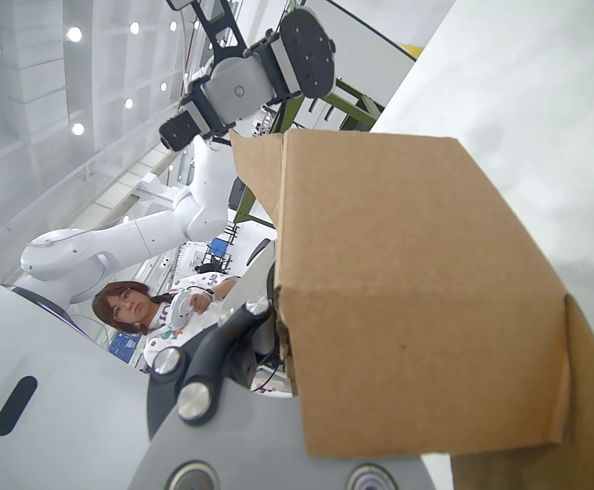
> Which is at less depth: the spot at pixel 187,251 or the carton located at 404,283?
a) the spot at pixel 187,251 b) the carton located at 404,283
b
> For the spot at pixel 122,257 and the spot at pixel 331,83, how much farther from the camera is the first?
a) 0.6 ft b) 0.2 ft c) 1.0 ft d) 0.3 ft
c
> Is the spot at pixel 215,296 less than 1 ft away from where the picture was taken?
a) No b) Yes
a
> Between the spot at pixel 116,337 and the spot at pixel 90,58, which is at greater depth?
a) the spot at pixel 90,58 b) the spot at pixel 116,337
b
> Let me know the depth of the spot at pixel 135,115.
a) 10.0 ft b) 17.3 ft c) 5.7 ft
b
